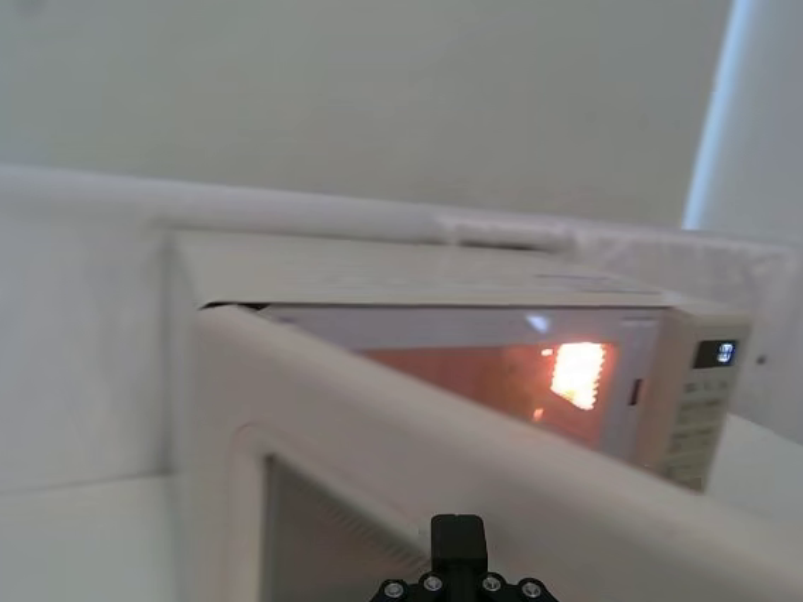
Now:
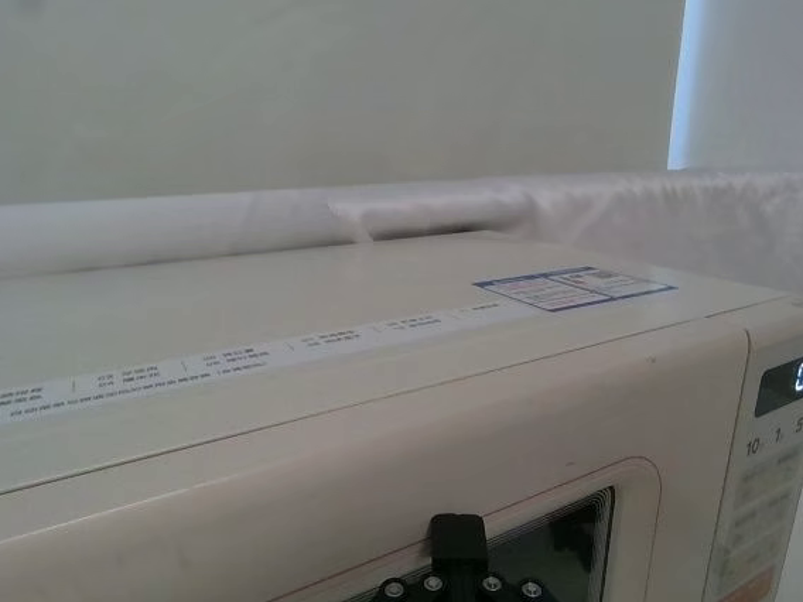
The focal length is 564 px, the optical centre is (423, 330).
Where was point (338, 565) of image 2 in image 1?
[477, 369]
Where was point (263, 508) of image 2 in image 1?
[458, 329]
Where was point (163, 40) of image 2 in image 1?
[338, 91]
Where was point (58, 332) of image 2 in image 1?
[312, 260]
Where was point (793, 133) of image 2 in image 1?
[786, 215]
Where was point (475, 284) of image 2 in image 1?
[532, 275]
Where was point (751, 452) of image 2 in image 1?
[688, 391]
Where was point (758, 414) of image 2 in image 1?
[694, 367]
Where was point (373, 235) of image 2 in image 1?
[459, 241]
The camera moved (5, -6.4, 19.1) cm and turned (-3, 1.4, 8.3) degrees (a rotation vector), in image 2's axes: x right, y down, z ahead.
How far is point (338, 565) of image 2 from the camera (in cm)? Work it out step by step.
Match in image 1: (477, 369)
Lens distortion: small
Corrected for the turn = (477, 369) rotated by (3, -1.4, -8.3) degrees = (466, 332)
Shift in y = 332 - 565 = -233 px
Pixels from centre = 332 - 330 = 2 px
Depth = (focal length × move down - pixels from centre × move ahead) / shift = (564 × (-6.4) - 2 × 19.1) / (-233) = (-3609.6 - 38.2) / (-233) = -3647.8 / (-233) = 15.7 cm
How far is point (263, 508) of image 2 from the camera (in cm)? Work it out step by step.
Match in image 1: (458, 329)
Lens distortion: small
Corrected for the turn = (458, 329) rotated by (3, -1.4, -8.3) degrees = (442, 296)
Shift in y = 296 - 508 = -212 px
Pixels from centre = 296 - 330 = -34 px
Depth = (focal length × move down - pixels from centre × move ahead) / shift = (564 × (-6.4) - (-34) × 19.1) / (-212) = (-3609.6 - (-649.4)) / (-212) = -2960.2 / (-212) = 14.0 cm
